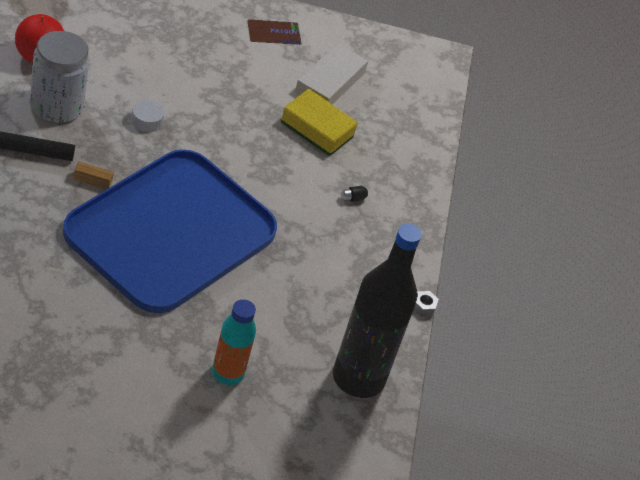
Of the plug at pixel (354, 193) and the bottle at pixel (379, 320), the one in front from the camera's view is the bottle.
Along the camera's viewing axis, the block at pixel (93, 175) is 241 cm out.
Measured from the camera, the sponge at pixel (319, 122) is 256 cm away.
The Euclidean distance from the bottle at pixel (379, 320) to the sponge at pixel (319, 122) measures 51 cm.
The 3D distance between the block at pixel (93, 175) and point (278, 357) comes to 40 cm.
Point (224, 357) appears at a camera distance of 220 cm.
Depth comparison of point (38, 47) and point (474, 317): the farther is point (474, 317).
